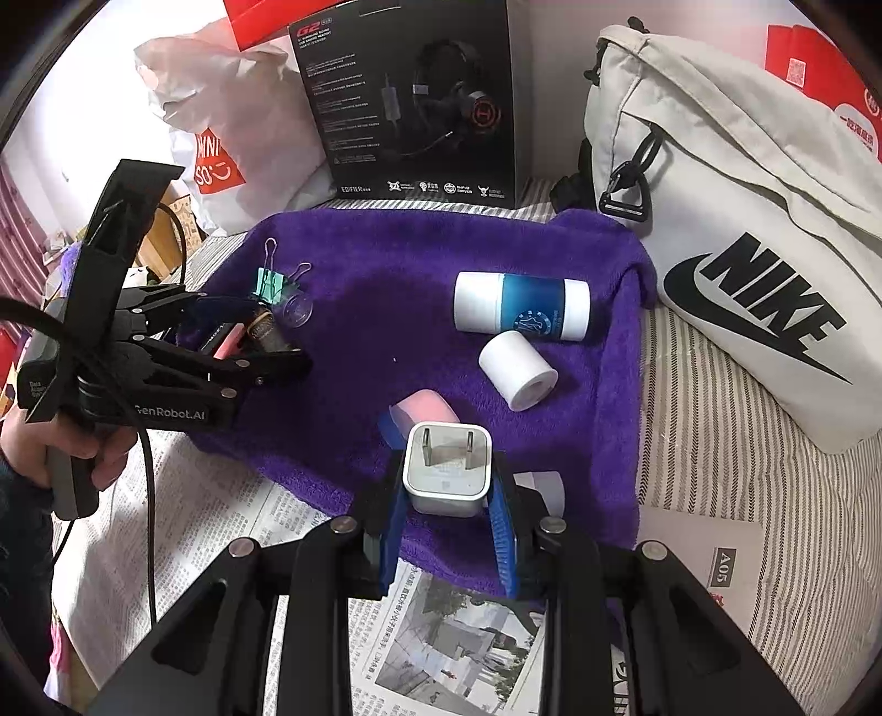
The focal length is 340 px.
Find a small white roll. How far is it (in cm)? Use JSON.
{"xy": [519, 372], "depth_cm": 15.8}
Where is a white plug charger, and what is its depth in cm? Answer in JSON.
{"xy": [447, 468], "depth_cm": 10.5}
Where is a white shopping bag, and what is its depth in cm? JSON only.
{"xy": [231, 127], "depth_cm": 21.0}
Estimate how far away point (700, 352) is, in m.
0.19
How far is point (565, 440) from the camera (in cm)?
16.2
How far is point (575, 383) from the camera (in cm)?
17.9
